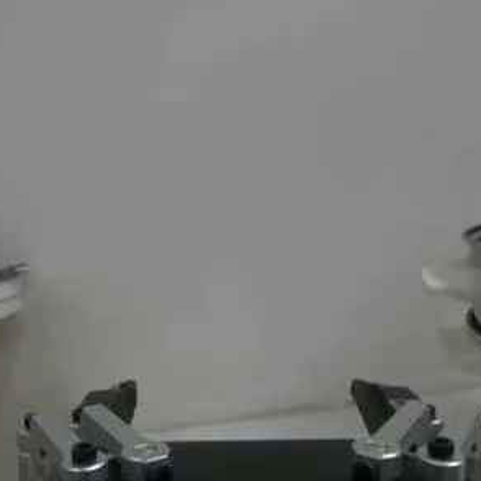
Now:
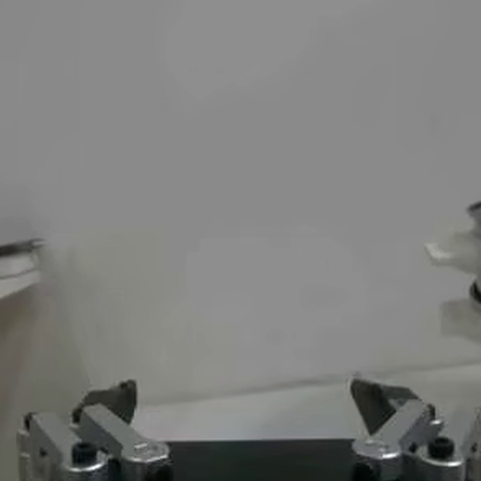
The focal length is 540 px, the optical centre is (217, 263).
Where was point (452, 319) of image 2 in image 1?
[448, 349]
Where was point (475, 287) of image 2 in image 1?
[472, 316]
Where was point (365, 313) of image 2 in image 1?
[358, 338]
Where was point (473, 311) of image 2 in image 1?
[470, 341]
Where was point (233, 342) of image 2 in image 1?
[222, 369]
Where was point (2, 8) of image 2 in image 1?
out of view
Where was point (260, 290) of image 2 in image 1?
[250, 315]
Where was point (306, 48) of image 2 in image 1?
[294, 69]
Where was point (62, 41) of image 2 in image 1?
[46, 62]
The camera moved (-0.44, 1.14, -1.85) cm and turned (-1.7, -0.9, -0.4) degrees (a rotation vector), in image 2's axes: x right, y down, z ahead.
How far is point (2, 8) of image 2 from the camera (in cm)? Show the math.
In image 1: out of view, so can't triangulate
Estimated depth ~ 67.9 cm
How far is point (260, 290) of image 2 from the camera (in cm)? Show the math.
In image 1: (250, 315)
Lens distortion: small
Corrected for the turn = (250, 315) rotated by (1.7, 0.9, 0.4) degrees = (258, 299)
Parallax in y = 299 - 290 = 9 px, too small to triangulate
Estimated depth ~ 71.3 cm
